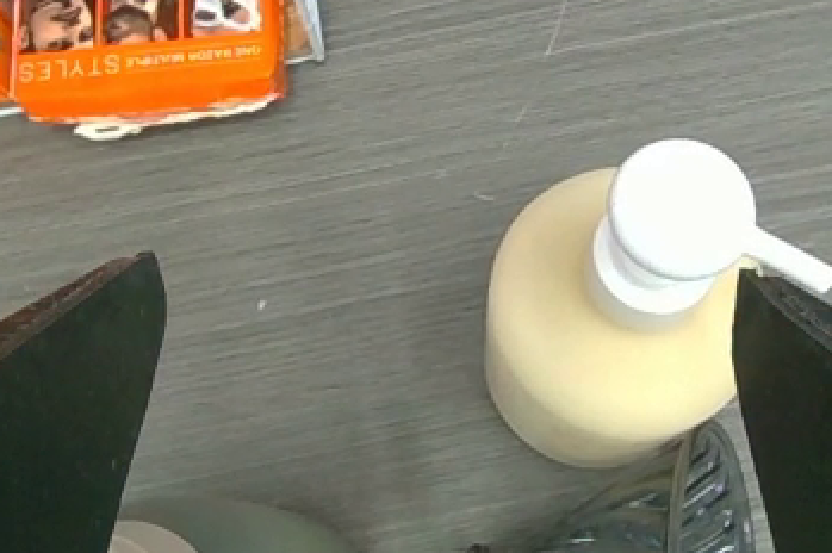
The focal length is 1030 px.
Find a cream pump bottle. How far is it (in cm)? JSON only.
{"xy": [628, 246], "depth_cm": 20.9}
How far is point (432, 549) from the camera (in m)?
0.36
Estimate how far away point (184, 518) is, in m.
0.25
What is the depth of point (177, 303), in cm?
39.7
